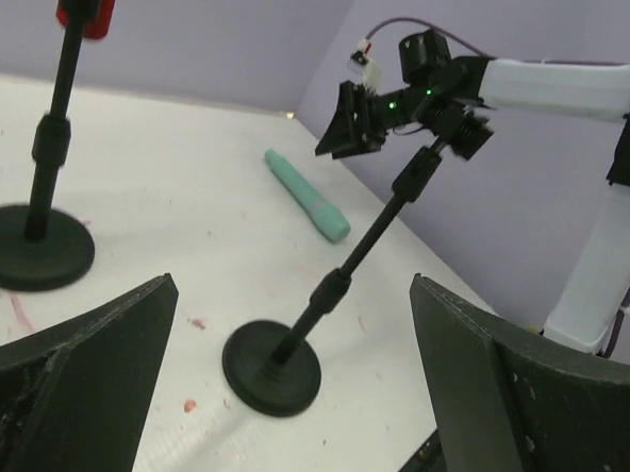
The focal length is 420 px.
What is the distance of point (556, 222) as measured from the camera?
29.72 inches

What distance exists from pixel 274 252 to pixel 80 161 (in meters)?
0.281

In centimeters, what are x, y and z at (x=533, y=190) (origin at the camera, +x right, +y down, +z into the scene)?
(40.5, -8.4, 77.1)

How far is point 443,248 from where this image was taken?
35.05 inches

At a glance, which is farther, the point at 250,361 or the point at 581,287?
the point at 581,287

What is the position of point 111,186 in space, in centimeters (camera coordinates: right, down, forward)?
(-26.1, -6.3, 52.8)

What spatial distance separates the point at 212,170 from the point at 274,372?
0.374 metres

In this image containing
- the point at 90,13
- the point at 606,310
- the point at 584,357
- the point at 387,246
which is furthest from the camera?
the point at 387,246

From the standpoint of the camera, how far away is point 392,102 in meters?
0.640

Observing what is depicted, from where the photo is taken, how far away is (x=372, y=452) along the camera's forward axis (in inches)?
16.72

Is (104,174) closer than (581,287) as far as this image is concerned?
No

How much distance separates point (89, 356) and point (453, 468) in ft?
0.307

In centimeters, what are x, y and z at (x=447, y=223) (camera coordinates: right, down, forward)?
(27.9, -2.6, 87.9)

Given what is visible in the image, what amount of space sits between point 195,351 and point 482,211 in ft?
2.098

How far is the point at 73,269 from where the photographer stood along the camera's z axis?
39.6cm

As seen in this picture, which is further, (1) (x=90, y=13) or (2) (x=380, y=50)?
(2) (x=380, y=50)

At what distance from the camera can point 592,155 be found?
0.708 m

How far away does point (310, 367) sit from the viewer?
0.451 metres

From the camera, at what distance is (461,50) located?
2.684ft

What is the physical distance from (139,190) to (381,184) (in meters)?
0.561

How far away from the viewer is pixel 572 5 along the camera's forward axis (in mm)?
699

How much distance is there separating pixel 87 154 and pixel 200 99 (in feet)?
1.172

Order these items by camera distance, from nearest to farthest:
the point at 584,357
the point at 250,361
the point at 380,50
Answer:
the point at 584,357 < the point at 250,361 < the point at 380,50
